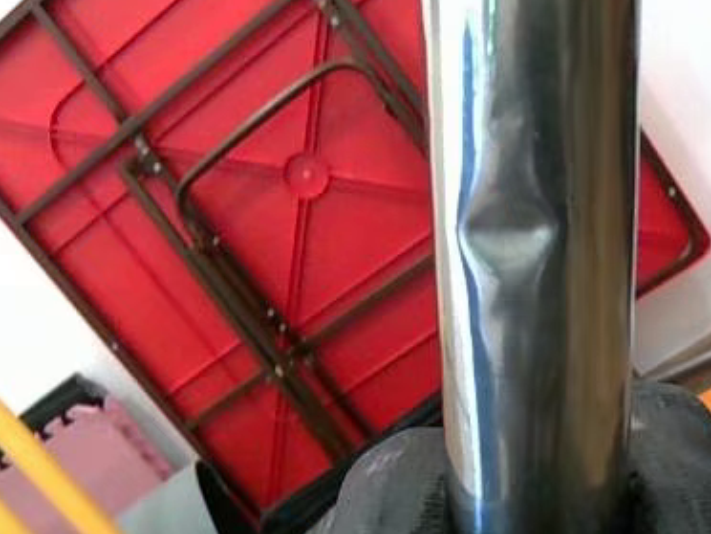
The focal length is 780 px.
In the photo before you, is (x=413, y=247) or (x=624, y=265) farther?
(x=413, y=247)

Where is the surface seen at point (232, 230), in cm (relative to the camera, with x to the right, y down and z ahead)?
(-18.4, -5.4, 121.5)

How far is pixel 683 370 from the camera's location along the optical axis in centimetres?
116.4

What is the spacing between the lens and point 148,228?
124.7 cm

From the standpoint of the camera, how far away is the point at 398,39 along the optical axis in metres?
1.110

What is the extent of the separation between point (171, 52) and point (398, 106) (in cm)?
35.3

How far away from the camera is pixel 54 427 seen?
4.433 ft

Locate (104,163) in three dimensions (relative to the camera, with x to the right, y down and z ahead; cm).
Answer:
(-37.8, -15.5, 123.9)

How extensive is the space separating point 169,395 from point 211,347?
0.114m

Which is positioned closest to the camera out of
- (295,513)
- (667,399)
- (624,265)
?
(624,265)

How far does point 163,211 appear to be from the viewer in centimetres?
118.9

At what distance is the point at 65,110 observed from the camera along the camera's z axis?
1.235m

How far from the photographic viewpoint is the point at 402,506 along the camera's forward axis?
0.064 meters

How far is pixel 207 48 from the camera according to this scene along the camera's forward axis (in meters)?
1.174

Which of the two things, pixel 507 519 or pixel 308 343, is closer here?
pixel 507 519

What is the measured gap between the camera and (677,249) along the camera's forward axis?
1.076 metres

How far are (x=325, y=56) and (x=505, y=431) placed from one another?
1.121 m

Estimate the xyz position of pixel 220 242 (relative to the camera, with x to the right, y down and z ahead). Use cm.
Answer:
(-20.1, -3.6, 121.1)

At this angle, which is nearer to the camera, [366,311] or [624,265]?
[624,265]

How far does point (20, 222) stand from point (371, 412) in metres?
0.624

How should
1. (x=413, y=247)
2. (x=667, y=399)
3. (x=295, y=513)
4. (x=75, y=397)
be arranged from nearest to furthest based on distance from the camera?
(x=667, y=399)
(x=295, y=513)
(x=413, y=247)
(x=75, y=397)

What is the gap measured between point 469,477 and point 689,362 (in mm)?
1224
